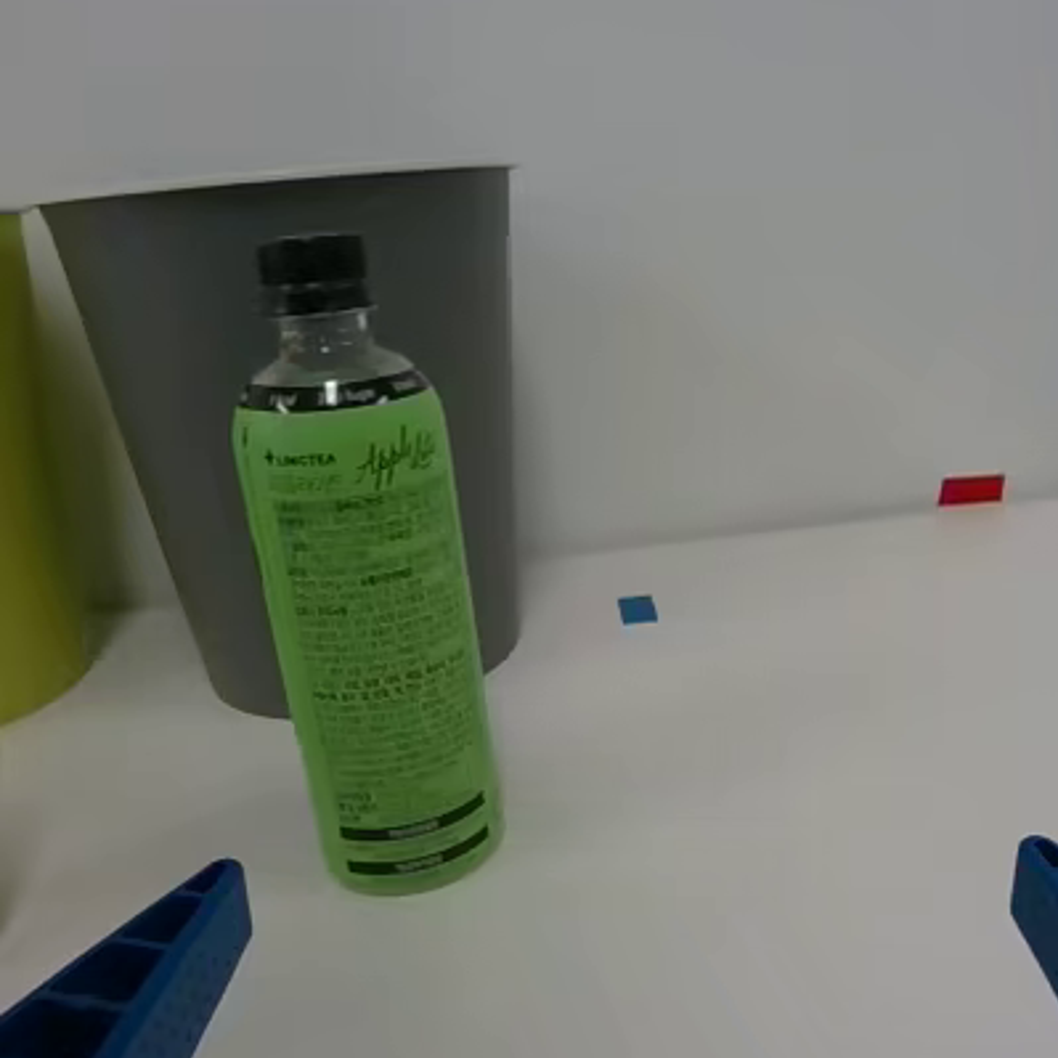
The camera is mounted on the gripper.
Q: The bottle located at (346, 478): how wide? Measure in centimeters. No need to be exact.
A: ~6 centimeters
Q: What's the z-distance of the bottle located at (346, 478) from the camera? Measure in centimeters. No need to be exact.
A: ~29 centimeters
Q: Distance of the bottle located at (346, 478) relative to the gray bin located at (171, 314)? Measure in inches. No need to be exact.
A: ~6 inches
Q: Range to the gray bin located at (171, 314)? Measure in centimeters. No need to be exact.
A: ~39 centimeters
